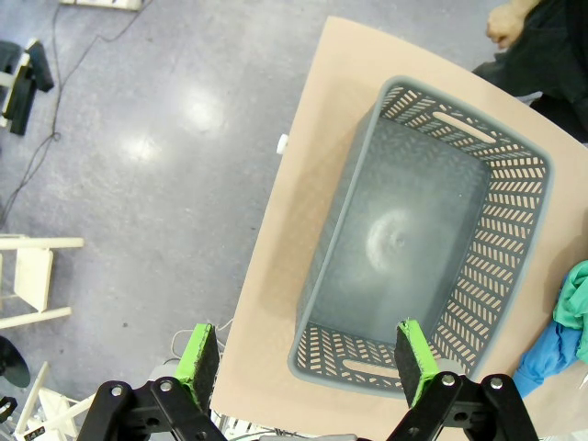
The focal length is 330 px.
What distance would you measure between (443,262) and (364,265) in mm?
113

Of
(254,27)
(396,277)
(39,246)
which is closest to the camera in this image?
(396,277)

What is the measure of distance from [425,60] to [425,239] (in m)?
0.240

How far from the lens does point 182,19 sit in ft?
3.868

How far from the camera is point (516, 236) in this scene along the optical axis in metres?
0.322

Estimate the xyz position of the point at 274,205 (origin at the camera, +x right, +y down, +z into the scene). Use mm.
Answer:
(-23, -21, 409)

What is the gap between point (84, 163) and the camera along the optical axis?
1249 mm

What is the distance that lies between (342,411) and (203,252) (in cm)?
95.6

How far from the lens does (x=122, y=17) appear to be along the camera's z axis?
1171 millimetres

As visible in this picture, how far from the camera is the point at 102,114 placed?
4.026 feet

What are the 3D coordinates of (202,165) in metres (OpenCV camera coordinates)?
(-0.351, -0.221, 1.252)

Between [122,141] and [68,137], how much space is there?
0.309 m

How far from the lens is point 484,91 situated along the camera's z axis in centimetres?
39.2

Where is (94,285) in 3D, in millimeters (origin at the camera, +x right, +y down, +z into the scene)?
(-896, 281, 1303)

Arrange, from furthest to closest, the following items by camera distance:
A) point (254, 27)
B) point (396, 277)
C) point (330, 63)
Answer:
point (254, 27) > point (396, 277) > point (330, 63)

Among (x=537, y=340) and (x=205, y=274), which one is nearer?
(x=537, y=340)

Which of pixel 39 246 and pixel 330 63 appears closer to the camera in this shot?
pixel 330 63

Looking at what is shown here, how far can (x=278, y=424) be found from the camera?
45.3cm

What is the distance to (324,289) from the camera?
421mm

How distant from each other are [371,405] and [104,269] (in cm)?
127.1

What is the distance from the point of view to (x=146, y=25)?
117.9cm

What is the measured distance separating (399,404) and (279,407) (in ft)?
0.617

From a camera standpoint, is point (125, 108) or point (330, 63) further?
point (125, 108)
